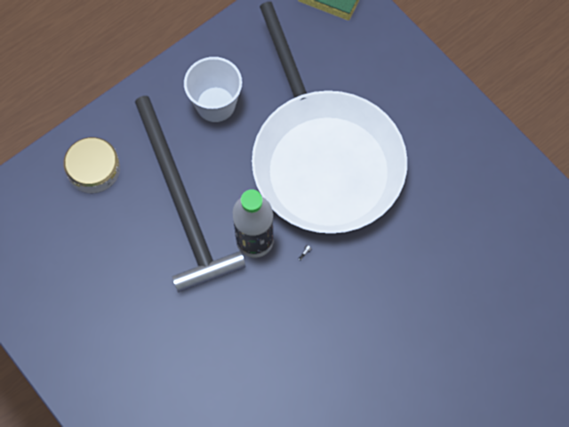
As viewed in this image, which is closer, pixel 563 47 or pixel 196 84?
pixel 196 84

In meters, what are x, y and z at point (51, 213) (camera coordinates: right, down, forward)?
(-0.365, 0.001, 1.770)

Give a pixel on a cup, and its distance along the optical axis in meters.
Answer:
[213,87], 1.844 meters

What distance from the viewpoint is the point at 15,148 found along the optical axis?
8.126ft

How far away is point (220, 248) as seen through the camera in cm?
174.8

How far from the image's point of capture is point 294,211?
5.794 ft

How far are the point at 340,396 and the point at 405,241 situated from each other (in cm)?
26.4

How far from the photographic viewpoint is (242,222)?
1630 mm

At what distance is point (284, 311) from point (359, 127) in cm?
32.9

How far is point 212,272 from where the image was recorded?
1.708 m

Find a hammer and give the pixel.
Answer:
[184, 209]

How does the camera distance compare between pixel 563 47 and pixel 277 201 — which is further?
pixel 563 47

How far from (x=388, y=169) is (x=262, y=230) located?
26.2 cm

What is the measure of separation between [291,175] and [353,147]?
111mm

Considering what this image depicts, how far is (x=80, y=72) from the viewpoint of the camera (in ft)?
8.348

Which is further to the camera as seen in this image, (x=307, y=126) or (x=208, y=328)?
(x=307, y=126)

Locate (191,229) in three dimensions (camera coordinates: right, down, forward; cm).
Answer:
(-14.2, 2.5, 173.2)

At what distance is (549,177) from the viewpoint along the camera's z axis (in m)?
1.790

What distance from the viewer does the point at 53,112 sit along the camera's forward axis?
98.74 inches
